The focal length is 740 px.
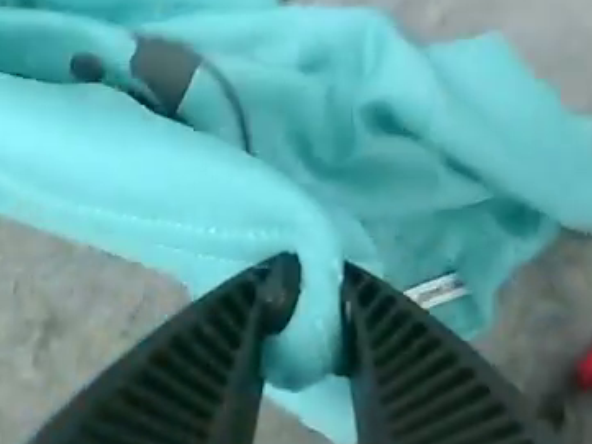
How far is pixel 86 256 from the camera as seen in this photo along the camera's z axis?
27.2 cm

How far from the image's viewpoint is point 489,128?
0.280m

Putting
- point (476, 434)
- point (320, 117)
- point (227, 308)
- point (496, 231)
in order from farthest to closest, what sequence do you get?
point (496, 231)
point (320, 117)
point (227, 308)
point (476, 434)

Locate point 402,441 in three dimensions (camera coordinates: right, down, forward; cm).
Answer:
(1.3, 2.7, 9.3)

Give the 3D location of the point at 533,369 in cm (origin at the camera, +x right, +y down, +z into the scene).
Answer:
(10.1, 6.3, 31.2)

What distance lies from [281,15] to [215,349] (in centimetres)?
17.7

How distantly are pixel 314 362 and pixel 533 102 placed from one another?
203 millimetres

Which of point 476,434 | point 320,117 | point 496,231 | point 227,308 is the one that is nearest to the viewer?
point 476,434

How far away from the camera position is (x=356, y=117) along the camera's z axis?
0.258m

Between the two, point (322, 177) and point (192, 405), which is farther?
point (322, 177)

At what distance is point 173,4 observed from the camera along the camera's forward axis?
0.260 m

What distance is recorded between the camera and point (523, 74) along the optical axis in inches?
11.45

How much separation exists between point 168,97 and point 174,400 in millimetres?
158

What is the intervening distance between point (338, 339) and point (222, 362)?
0.025 m

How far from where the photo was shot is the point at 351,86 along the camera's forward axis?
0.850ft

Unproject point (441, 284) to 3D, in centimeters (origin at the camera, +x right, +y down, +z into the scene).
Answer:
(5.9, 2.5, 29.8)

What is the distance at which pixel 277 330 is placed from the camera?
12.3 centimetres

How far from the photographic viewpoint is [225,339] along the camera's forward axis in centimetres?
11.2

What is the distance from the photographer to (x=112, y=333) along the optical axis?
0.908ft

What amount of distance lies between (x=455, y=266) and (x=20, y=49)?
176mm

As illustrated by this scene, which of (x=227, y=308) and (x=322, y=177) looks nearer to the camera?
(x=227, y=308)

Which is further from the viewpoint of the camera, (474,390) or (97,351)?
(97,351)

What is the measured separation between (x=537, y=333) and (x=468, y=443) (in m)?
0.236
